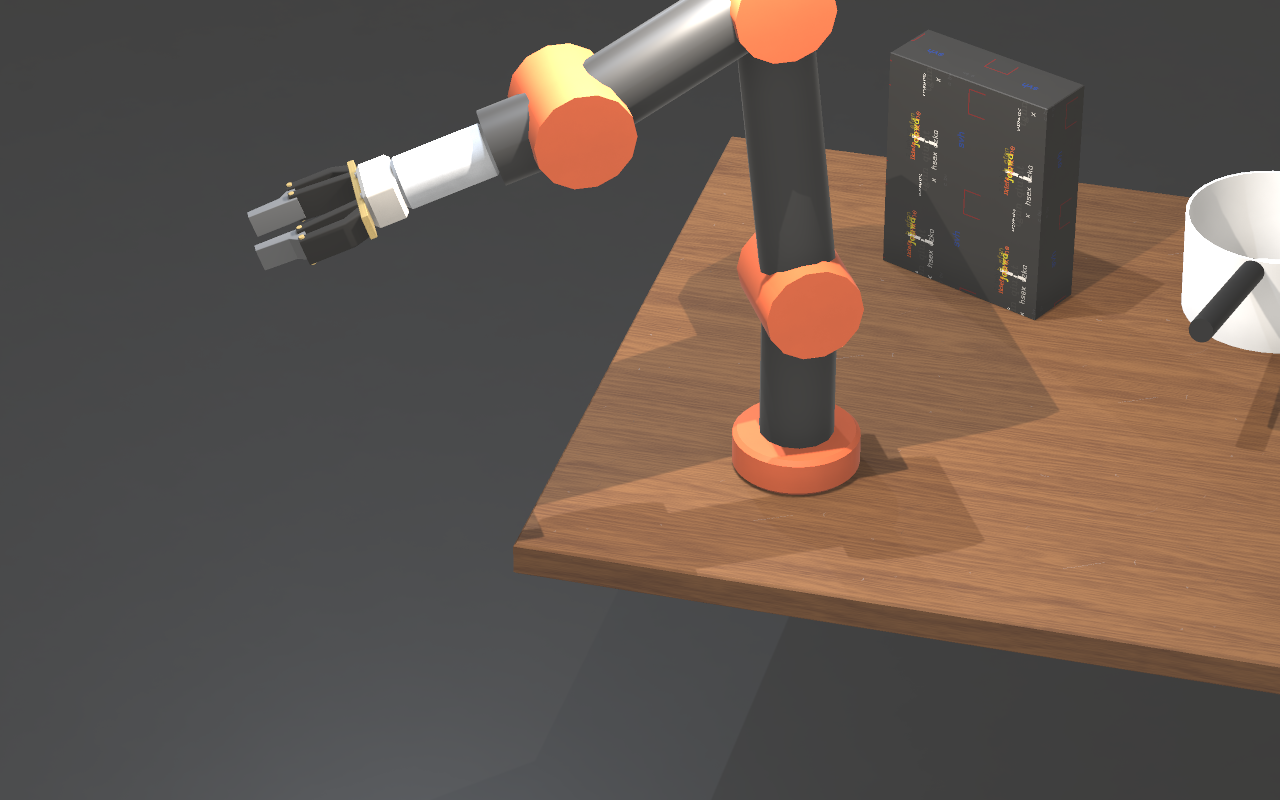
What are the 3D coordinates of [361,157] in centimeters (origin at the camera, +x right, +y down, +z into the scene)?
(-35.7, -31.1, 538.9)

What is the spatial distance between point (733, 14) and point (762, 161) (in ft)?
0.503

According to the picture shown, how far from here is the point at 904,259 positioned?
3917mm

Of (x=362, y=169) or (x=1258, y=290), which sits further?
(x=1258, y=290)

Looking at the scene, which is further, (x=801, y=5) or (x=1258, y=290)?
(x=1258, y=290)

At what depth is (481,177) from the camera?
3.376m

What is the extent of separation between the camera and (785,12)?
11.003 feet

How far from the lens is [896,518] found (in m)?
3.573

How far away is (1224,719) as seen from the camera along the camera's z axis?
172.41 inches

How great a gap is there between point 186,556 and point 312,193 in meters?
1.296

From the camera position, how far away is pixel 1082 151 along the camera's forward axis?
5402 millimetres

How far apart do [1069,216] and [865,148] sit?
159.2 centimetres

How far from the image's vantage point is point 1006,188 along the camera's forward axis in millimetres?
3797

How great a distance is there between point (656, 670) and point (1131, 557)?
1020mm

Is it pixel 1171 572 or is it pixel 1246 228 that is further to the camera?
pixel 1246 228

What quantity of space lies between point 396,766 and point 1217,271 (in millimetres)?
1057

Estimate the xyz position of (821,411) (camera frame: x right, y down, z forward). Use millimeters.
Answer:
(155, 10, 3590)

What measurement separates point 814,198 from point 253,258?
181.1 centimetres

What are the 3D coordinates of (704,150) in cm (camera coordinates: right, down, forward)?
(8.3, -32.1, 540.4)

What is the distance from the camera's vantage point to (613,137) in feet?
10.993

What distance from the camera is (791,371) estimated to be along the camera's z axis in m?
3.561
